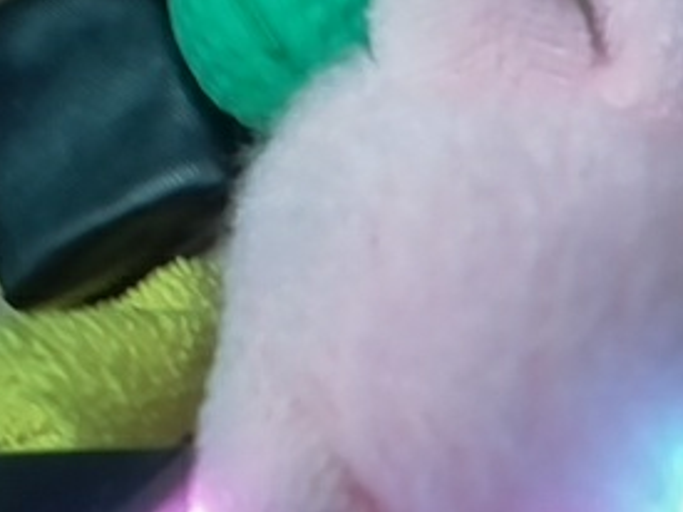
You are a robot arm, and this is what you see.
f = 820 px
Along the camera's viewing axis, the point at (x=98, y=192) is 12.4 centimeters out.
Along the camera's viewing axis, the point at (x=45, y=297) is 12.9 centimeters out.
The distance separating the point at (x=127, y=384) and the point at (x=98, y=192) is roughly 2.9 centimeters.
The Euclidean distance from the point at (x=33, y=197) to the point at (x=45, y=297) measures 1.5 centimeters.
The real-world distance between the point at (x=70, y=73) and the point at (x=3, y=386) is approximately 4.7 centimeters.
